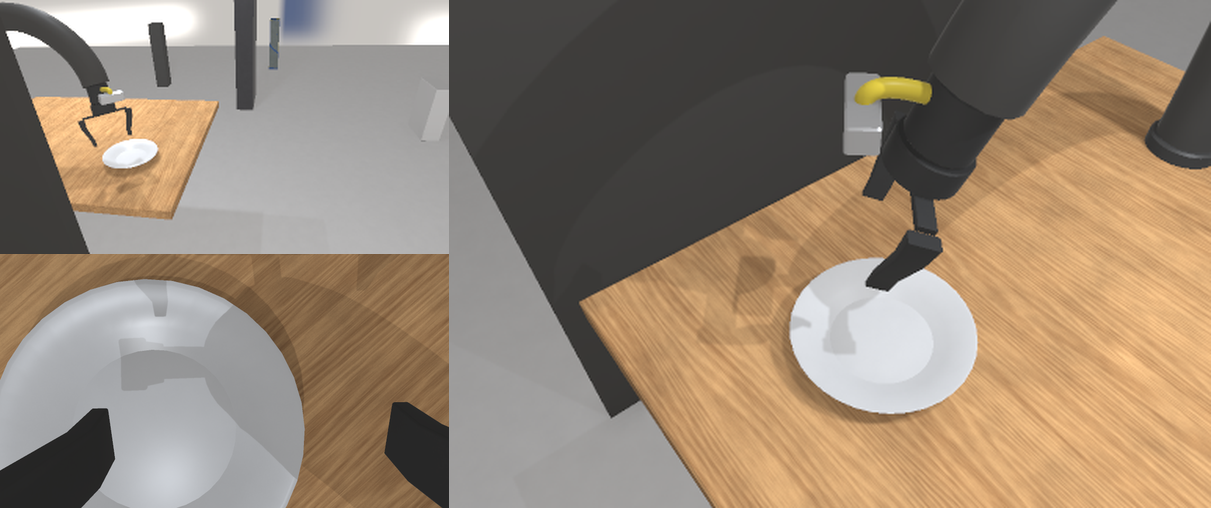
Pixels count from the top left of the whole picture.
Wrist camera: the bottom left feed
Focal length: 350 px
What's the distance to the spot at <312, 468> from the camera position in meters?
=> 0.221 meters
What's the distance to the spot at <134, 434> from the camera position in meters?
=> 0.210 meters
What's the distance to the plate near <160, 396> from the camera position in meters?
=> 0.210 meters
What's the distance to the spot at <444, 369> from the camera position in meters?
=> 0.224 meters
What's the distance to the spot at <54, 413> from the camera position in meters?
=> 0.203 meters
